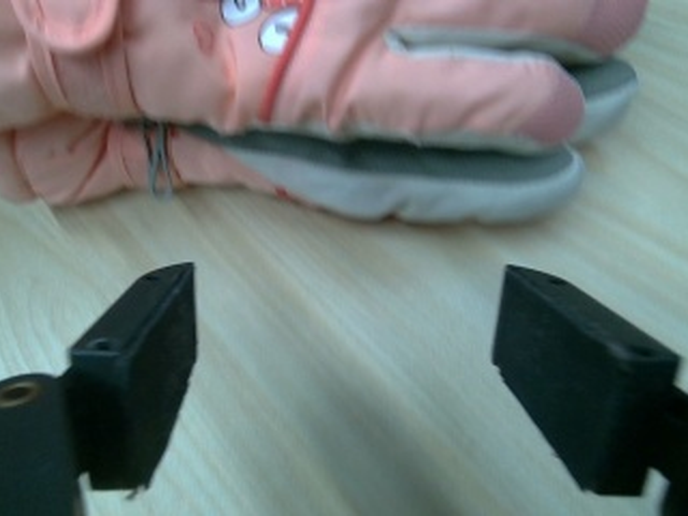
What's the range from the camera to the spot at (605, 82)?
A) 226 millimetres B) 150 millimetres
B
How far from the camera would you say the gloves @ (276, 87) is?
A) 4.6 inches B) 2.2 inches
A
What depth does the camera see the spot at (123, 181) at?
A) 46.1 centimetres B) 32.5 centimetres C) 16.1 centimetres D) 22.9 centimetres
C
